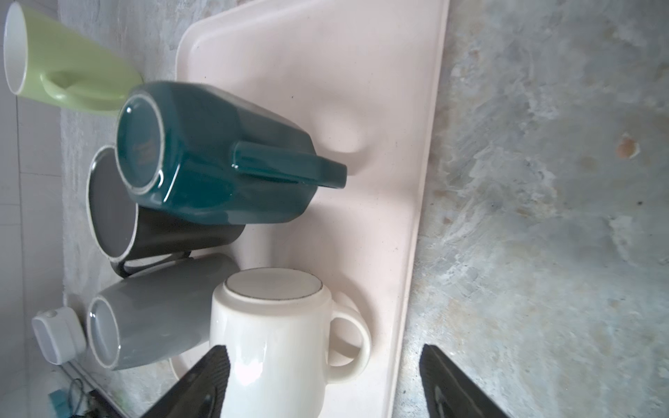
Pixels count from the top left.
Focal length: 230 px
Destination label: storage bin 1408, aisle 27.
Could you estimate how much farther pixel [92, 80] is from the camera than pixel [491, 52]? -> About 4.7 in.
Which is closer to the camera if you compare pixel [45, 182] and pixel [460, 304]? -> Pretty sure it's pixel [460, 304].
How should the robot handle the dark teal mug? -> The robot should grip the dark teal mug gently but firmly, as it may chip or break if it is dropped.
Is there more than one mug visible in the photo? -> Yes, there is more than one mug visible.
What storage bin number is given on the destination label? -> The storage bin number given is 1408.
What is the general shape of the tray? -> The tray is rectangular with rounded corners.
